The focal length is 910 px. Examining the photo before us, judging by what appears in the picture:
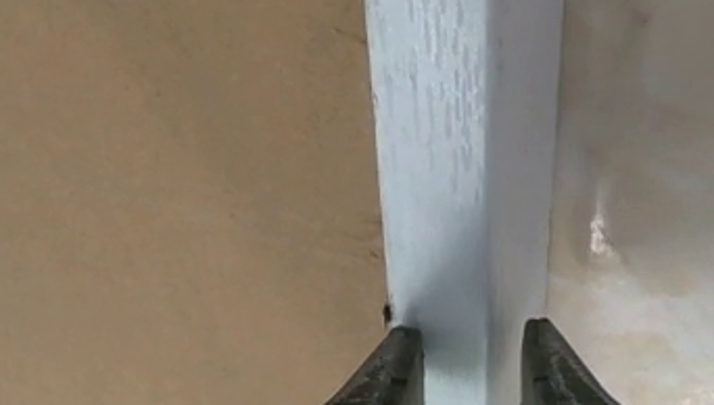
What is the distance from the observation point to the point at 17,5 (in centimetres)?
19.2

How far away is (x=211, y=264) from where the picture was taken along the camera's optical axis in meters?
0.210

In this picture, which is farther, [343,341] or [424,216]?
[343,341]

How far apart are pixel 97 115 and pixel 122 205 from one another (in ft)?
0.076

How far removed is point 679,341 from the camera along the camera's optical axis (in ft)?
0.500

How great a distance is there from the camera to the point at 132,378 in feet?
0.836

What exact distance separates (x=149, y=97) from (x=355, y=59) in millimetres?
53

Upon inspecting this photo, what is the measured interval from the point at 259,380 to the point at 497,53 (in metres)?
0.130

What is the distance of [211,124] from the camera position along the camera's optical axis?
0.605 feet

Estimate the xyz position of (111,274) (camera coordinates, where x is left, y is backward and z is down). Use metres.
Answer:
(0.059, -0.232, 0.018)

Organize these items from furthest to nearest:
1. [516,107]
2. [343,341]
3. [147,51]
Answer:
[343,341] > [147,51] > [516,107]

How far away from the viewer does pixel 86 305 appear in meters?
0.245

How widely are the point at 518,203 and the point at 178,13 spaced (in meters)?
0.074

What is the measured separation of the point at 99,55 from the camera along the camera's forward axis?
0.189 m

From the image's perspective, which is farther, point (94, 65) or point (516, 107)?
point (94, 65)

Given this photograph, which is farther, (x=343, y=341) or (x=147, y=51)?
(x=343, y=341)

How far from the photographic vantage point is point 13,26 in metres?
0.197

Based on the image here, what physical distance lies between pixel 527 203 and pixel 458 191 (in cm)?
1.7

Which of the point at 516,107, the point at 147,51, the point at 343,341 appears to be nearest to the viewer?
the point at 516,107

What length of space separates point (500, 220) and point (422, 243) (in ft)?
0.040

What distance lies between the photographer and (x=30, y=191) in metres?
0.229

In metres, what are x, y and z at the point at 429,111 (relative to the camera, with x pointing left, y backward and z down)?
(-0.011, -0.128, -0.013)

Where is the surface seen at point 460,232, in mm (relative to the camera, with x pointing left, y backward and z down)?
(-16, -134, 5)
